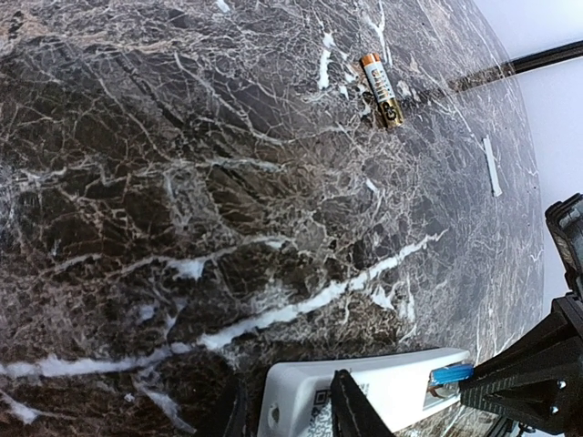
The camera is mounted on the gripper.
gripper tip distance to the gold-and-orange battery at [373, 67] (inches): 6.0
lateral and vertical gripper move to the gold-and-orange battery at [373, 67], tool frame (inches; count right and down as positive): (1.8, -4.0)
